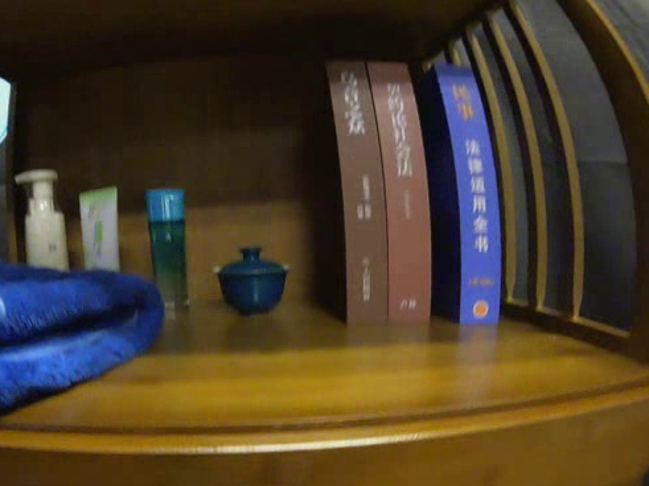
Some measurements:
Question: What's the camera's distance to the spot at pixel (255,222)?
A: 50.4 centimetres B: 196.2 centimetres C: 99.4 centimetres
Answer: A

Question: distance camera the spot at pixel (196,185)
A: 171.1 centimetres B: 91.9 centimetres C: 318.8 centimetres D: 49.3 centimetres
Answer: D

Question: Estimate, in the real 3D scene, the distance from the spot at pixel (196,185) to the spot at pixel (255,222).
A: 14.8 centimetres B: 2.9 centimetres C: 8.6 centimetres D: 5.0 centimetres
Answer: C

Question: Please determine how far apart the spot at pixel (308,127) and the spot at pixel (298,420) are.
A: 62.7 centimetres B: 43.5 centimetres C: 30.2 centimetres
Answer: B

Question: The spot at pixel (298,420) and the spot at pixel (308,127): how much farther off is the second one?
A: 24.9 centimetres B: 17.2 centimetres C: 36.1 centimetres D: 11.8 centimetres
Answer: C

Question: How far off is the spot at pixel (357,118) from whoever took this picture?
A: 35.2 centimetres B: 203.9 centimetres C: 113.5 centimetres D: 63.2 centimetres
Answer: A

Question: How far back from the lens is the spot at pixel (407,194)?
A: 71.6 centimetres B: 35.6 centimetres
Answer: B

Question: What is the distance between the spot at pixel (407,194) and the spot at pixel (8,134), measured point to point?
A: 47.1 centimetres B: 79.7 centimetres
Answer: A

